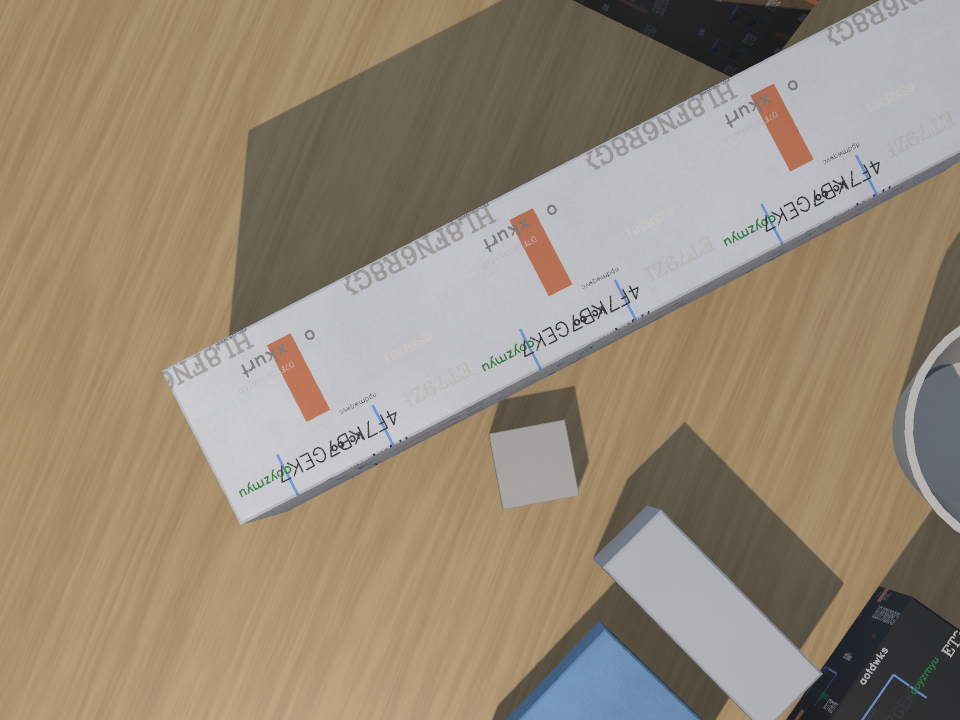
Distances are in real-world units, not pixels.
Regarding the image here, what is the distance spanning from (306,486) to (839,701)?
0.231m

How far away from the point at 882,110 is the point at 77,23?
0.347 meters

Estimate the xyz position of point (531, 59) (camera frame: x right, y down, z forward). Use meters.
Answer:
(0.021, -0.120, 0.927)

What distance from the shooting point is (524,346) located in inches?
29.10

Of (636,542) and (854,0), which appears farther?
(854,0)

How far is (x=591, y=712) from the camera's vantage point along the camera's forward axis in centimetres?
87.3

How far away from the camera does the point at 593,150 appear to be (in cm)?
74.2

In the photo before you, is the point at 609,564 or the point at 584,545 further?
the point at 584,545

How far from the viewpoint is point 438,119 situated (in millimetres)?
926

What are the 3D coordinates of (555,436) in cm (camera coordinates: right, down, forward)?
(2.9, 2.9, 89.1)

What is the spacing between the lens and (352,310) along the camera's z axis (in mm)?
740

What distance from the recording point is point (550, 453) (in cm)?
89.1

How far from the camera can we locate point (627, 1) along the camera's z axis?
0.883 meters

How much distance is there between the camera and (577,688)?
0.874m

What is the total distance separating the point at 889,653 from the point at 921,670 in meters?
0.013

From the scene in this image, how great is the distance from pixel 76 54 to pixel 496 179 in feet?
0.572

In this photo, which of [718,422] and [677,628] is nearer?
[677,628]
